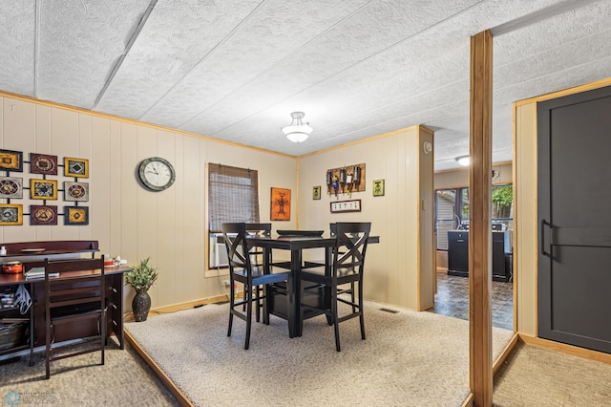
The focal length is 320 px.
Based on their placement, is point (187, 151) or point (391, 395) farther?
point (187, 151)

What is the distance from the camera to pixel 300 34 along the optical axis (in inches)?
82.0

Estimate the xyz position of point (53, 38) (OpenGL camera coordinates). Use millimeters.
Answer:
(-1664, 1089, -2100)

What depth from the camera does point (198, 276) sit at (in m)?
4.30

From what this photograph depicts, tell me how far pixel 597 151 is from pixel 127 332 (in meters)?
4.58

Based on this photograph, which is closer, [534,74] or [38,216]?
[534,74]

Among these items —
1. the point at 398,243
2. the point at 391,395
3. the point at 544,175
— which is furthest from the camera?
the point at 398,243

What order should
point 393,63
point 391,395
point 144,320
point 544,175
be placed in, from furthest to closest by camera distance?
point 144,320
point 544,175
point 393,63
point 391,395

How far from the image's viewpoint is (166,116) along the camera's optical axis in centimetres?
361

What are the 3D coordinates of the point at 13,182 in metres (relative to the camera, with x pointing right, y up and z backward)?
(-2.76, 0.20, -3.00)

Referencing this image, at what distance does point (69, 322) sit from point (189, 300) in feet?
5.36

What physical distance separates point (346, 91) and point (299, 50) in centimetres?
83

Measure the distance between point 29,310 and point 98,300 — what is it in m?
0.52

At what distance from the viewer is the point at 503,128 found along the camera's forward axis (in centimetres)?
408

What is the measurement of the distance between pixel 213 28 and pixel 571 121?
10.2ft

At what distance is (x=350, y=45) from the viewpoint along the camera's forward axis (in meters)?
2.21

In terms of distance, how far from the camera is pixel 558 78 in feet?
8.79

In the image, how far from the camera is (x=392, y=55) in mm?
2352

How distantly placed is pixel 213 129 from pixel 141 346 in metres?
2.59

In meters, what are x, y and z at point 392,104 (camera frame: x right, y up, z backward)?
(0.91, 1.03, -3.30)

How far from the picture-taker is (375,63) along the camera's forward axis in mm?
2463

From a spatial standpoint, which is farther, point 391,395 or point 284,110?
point 284,110

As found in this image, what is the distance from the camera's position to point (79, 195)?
11.1 ft
